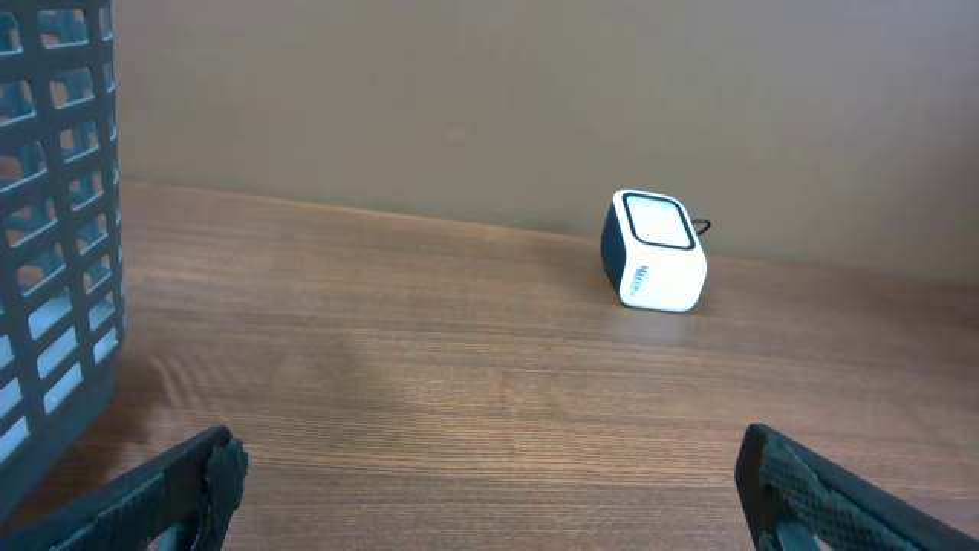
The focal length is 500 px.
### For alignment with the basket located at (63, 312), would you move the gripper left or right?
left

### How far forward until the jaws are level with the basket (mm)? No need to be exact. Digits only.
124

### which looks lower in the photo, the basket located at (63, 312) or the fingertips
the fingertips

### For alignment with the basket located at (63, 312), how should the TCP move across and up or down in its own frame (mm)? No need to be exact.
left by 196, then down by 42

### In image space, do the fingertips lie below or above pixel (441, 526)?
above

